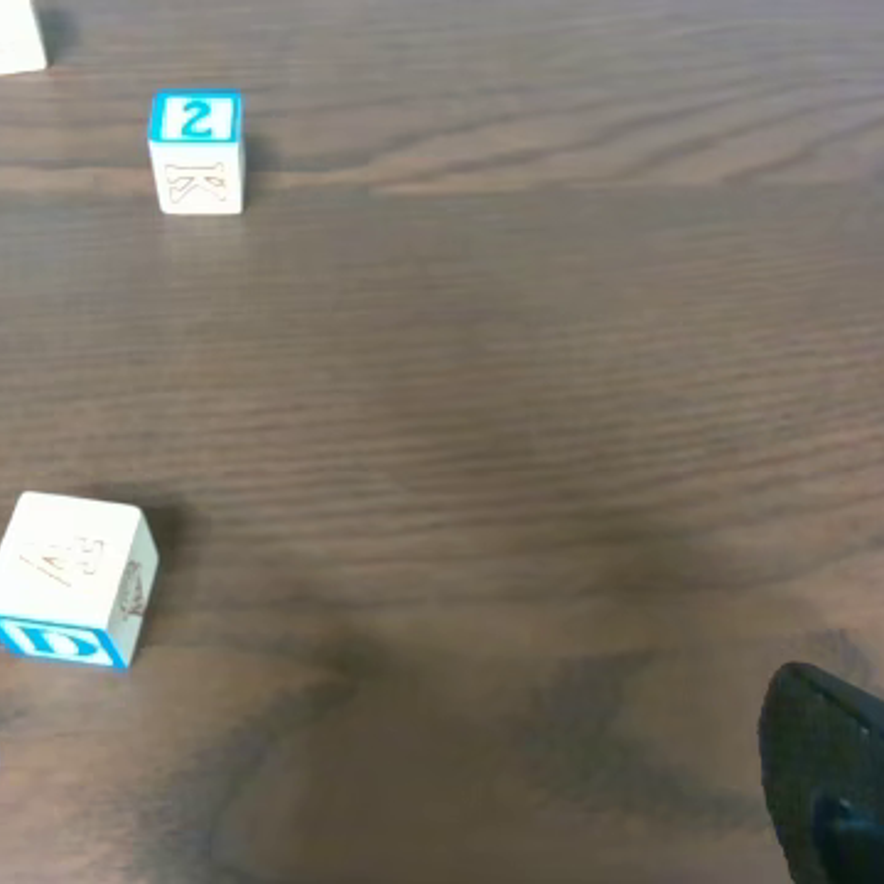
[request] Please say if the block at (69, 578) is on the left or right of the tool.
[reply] left
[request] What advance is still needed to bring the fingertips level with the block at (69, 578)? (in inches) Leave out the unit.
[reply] 3
